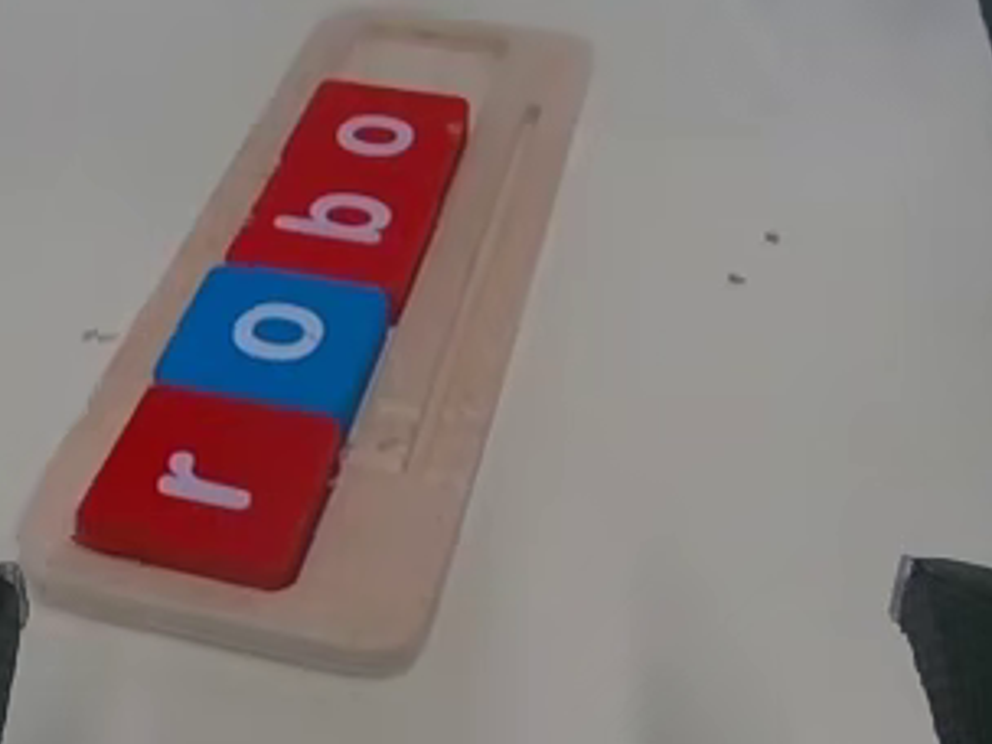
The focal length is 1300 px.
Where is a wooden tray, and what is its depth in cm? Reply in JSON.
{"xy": [354, 615], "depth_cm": 18.6}
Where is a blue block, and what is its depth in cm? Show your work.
Pixel: (282, 337)
Edges: (183, 314), (373, 362)
Size in the image = √((373 - 183)² + (362 - 314)²) = 196 px
True size ≈ 3.3 cm
Distance = focal length · true size / size in the image = 1300 · 3.3 / 196 = 21.9 cm
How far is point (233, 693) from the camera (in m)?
0.182
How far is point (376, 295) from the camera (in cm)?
22.2
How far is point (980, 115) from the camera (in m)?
0.287
